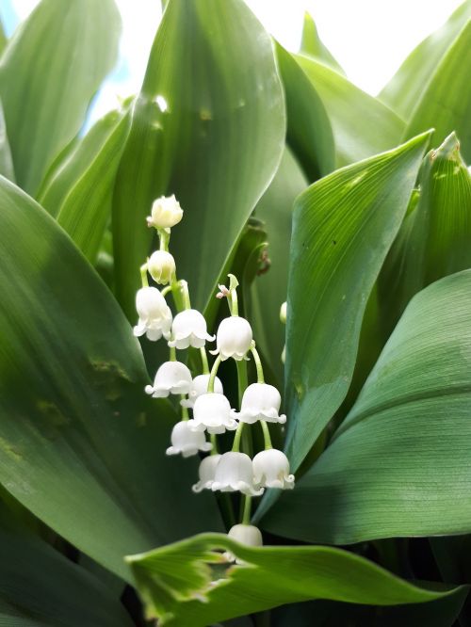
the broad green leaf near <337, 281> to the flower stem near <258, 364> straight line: 2.1 cm
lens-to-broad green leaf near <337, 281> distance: 19.5 cm
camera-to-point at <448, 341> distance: 17.7 cm
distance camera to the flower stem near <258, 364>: 18.9 cm
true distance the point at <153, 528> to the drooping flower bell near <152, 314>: 3.6 cm
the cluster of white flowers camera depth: 19.2 cm
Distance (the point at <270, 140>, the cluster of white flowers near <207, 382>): 5.4 cm
